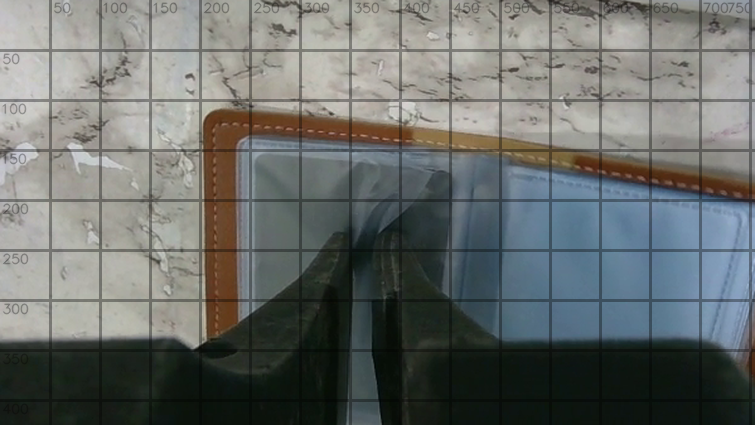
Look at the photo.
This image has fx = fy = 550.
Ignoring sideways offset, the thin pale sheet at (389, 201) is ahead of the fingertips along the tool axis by 1 cm.
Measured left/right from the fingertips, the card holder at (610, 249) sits 7 cm to the right.
